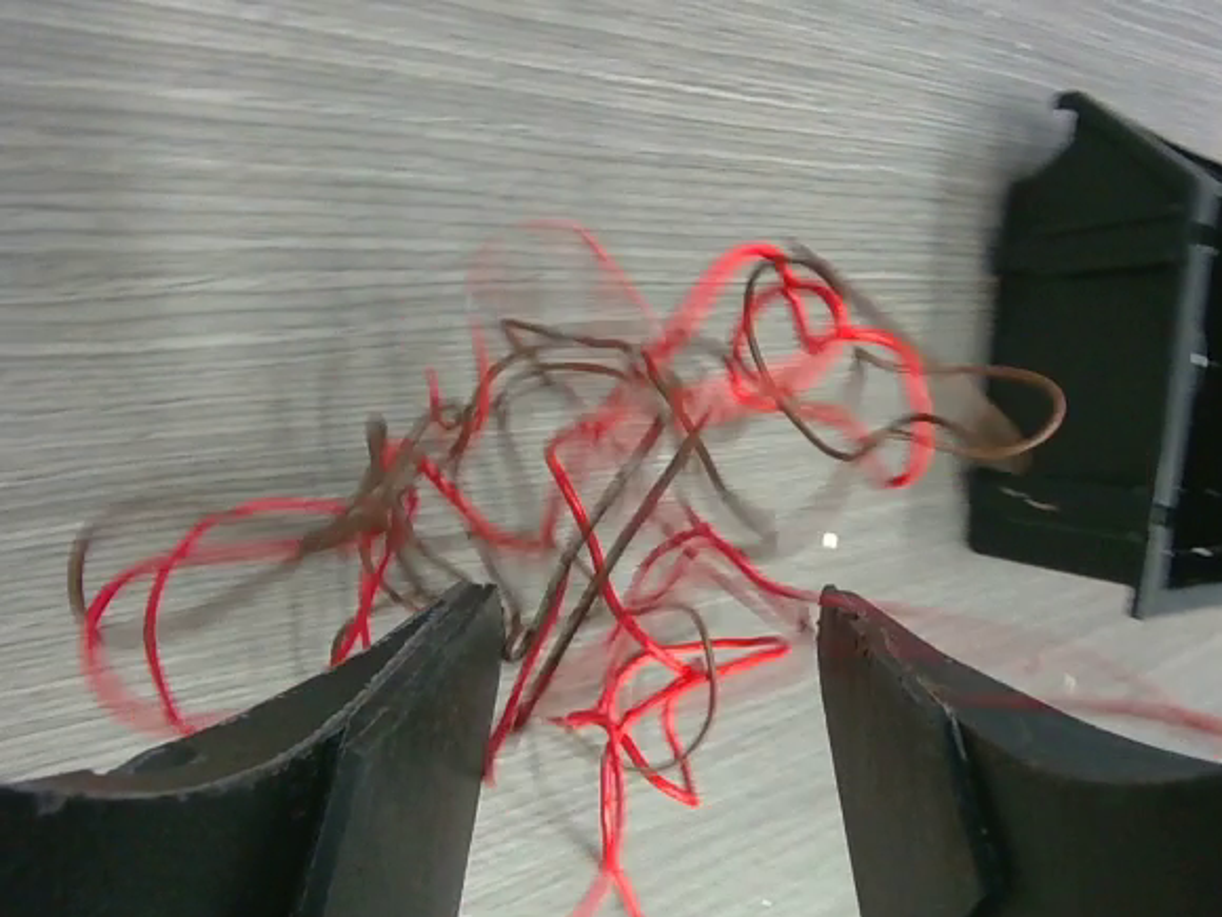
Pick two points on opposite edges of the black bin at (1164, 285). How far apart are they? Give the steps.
Real size ~ 14.2 cm
Edges: (1118, 580), (1184, 148)
Size in the image = sqrt((1184 - 1118)**2 + (580 - 148)**2) = 437 px
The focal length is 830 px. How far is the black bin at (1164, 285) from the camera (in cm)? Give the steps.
Distance = focal length * real size / size in the image = 830 * 14.2 / 437 = 27.0 cm
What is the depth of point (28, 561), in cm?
16.6
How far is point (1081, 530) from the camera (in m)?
0.286
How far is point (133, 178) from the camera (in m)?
0.167
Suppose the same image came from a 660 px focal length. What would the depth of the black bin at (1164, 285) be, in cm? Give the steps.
Distance = focal length * real size / size in the image = 660 * 14.2 / 437 = 21.4 cm
